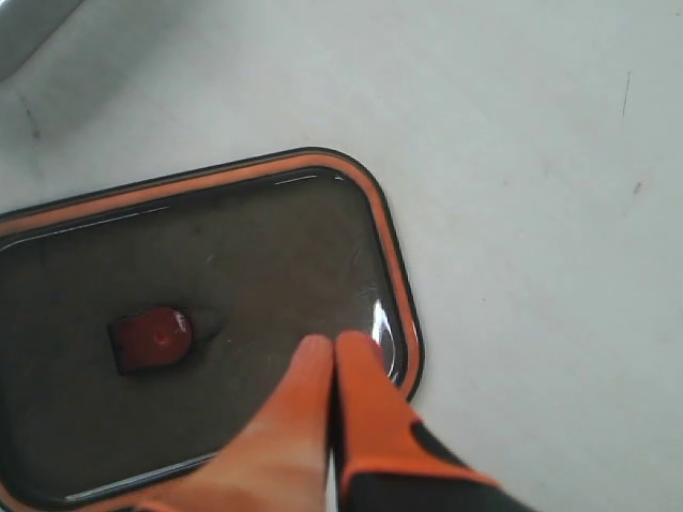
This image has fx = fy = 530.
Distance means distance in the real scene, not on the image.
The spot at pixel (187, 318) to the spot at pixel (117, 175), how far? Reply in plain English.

Roughly 8.2 cm in a straight line.

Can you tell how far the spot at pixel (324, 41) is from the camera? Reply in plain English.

28.8 cm.

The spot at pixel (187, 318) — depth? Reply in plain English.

Its depth is about 27.3 cm.

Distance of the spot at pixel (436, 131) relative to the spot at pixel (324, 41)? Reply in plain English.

7.9 cm

